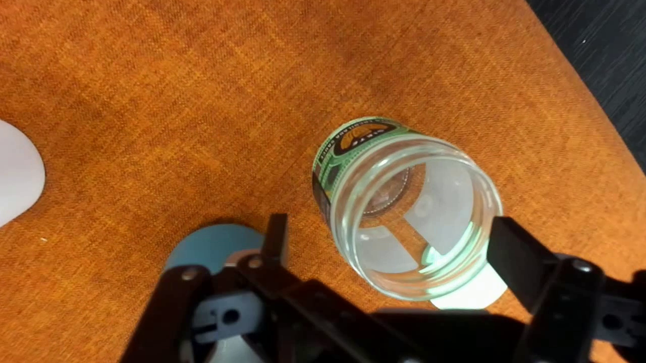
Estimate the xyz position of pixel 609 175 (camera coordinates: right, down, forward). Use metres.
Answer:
(0.260, -0.007, 0.335)

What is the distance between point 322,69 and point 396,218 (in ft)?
0.42

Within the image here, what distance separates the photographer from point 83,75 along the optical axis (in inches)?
9.25

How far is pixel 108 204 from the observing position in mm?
260

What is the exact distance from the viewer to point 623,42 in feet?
2.73

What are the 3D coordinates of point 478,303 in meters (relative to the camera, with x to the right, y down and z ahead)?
(0.135, 0.105, 0.322)

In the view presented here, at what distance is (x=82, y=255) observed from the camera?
0.878 ft

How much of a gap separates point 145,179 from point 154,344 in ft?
0.66

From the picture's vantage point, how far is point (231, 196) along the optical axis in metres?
0.27

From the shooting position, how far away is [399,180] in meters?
0.28

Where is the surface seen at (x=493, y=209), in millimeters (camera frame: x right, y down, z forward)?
(83, 13, 180)

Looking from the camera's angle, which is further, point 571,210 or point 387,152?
point 571,210

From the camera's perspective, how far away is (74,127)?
0.797ft

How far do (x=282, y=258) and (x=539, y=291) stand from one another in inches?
3.49

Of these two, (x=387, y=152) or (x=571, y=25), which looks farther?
(x=571, y=25)

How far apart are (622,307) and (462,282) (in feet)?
0.28

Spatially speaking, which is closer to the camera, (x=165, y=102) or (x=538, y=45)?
(x=165, y=102)

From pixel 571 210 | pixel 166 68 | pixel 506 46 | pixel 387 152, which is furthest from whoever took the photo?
pixel 571 210

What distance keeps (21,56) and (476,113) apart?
1.023 ft

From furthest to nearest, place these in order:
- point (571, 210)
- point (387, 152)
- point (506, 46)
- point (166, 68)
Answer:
point (571, 210) → point (506, 46) → point (166, 68) → point (387, 152)

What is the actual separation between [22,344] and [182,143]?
0.656 ft

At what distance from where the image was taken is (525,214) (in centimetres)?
32.1

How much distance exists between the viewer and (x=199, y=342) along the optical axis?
100mm
